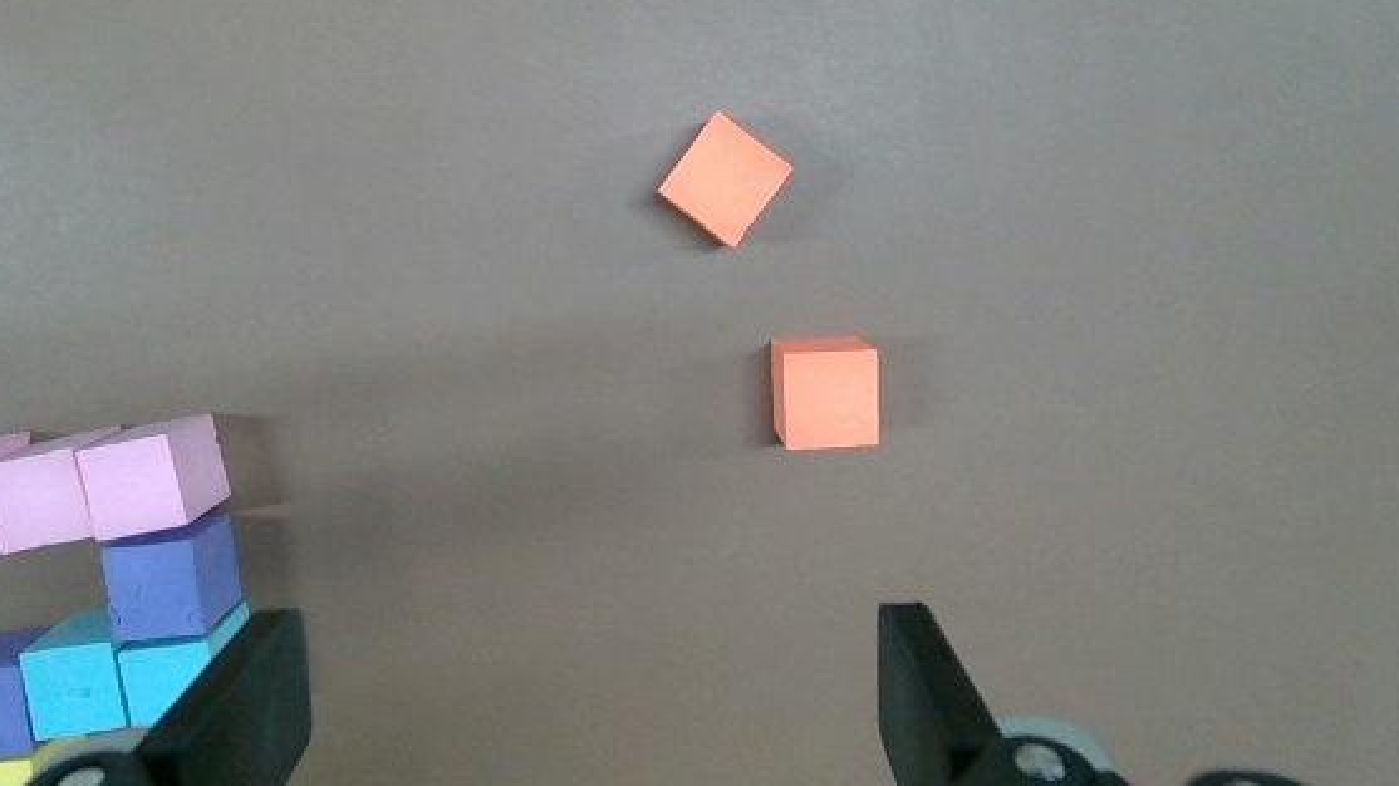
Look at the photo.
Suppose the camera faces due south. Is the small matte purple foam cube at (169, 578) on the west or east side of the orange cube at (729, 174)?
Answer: East
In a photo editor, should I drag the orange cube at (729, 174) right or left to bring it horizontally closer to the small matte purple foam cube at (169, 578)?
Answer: Left
